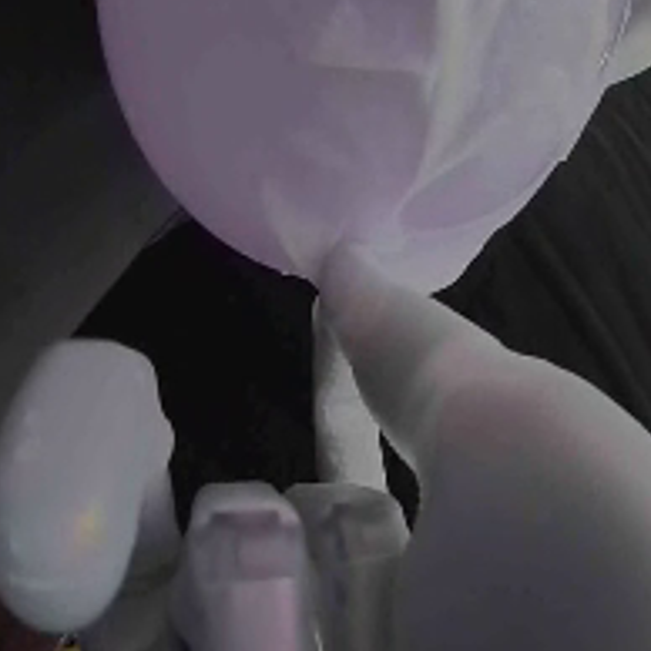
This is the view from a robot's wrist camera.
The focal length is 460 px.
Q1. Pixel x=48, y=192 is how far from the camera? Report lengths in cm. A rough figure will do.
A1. ~19 cm

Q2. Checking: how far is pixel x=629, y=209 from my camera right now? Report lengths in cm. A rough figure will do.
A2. ~109 cm

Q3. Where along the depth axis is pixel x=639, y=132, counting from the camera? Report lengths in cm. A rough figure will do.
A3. ~126 cm

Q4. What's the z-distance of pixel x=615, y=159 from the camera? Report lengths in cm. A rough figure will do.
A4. ~113 cm

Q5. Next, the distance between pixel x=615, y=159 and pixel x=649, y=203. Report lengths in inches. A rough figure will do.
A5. ~7 in

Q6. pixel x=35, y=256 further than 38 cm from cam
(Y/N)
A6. N

